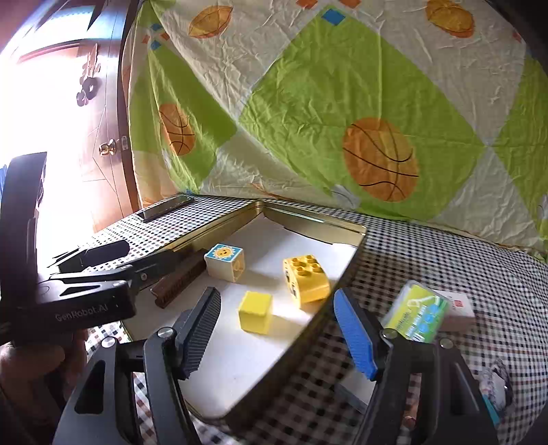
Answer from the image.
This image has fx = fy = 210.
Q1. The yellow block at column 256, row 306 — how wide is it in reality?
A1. 0.029 m

